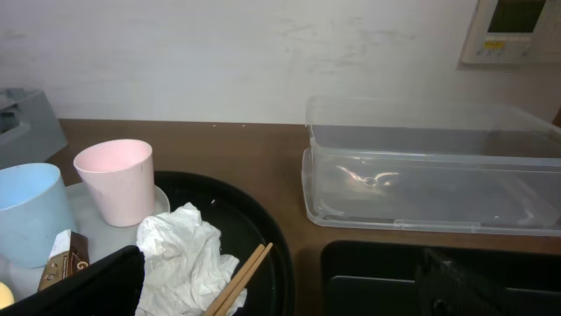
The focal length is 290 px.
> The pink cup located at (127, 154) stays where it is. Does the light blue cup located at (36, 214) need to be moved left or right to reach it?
Right
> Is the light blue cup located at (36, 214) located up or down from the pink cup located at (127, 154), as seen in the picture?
Down
